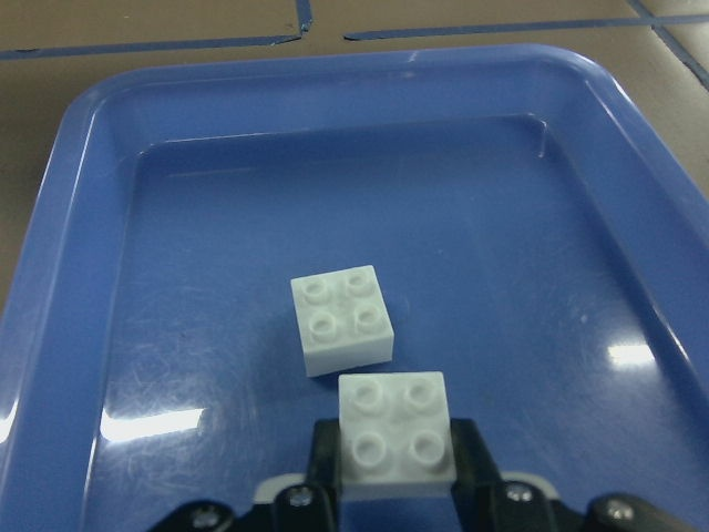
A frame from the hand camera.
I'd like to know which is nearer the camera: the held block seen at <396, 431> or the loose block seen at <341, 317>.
The held block.

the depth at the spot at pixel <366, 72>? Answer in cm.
26.0 cm.

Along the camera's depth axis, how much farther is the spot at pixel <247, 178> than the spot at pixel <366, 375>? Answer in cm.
9.6 cm.

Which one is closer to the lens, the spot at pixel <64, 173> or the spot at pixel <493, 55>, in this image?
The spot at pixel <64, 173>.

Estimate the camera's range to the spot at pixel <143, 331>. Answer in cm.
20.0 cm.

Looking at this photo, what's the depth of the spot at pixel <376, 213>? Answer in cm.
24.0 cm.

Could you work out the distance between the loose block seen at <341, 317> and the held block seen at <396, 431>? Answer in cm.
4.9 cm.

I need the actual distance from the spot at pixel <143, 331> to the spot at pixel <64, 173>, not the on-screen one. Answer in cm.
7.3 cm.

